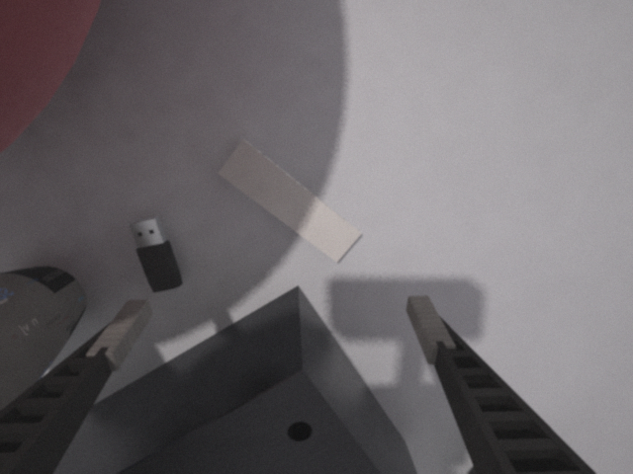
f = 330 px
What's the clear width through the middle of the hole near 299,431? 0.3 inches
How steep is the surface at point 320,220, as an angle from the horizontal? 0°
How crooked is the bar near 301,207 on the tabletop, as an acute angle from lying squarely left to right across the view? 39°
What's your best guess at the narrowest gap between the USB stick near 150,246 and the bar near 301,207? 1.4 inches
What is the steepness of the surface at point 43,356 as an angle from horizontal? 83°
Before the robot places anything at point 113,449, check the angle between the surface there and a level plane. 90°
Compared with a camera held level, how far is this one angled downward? 73°
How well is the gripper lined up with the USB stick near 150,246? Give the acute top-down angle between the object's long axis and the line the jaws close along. 79°
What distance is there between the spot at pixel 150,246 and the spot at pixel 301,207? 2.8 inches
